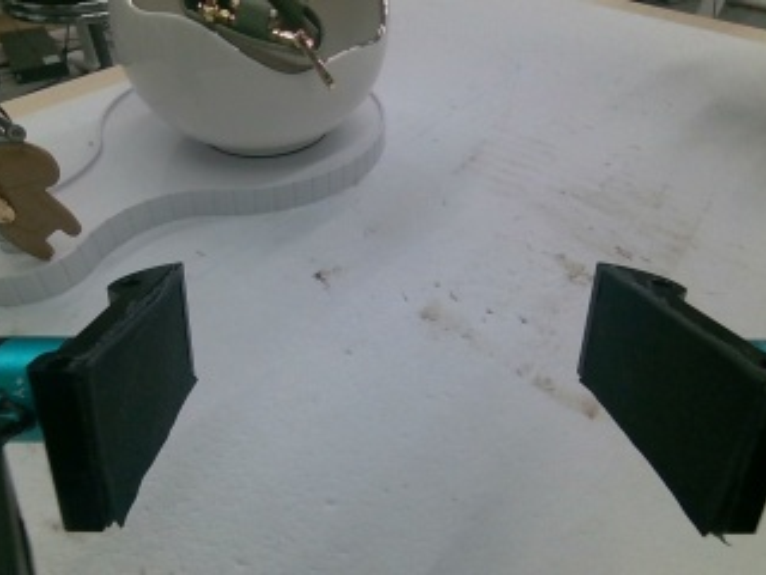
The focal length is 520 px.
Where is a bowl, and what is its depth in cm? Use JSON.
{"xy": [245, 82], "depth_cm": 22.2}
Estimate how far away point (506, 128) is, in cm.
33.4
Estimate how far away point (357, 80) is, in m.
0.246
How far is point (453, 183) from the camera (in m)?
0.287
